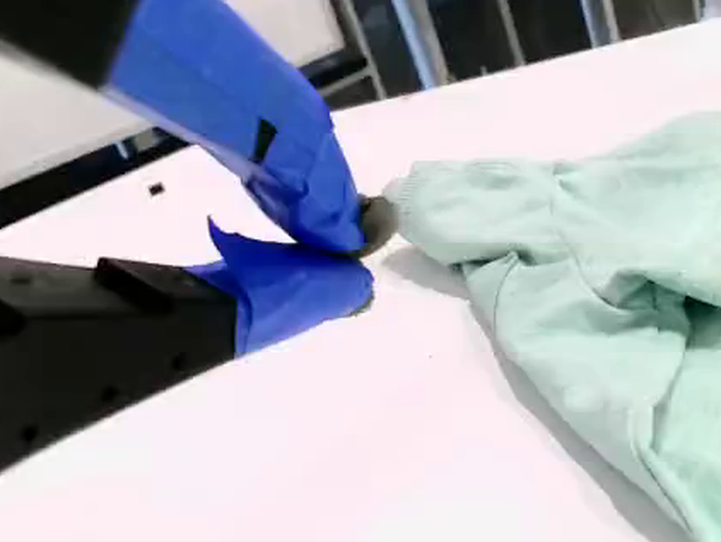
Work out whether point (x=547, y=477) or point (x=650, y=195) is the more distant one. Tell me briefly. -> Point (x=650, y=195), it's more distant.
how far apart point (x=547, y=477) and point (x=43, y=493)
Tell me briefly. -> About 14.2 cm, straight-line.
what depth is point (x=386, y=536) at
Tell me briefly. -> The camera is 12.0 cm from point (x=386, y=536).
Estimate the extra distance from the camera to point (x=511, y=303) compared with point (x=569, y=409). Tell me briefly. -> Point (x=511, y=303) sits 4.1 cm further back.
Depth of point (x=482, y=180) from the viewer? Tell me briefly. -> It's 23.8 cm away.
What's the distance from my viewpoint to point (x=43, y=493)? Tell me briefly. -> 18.8 cm.
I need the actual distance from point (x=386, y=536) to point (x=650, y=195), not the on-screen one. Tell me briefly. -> 12.8 cm
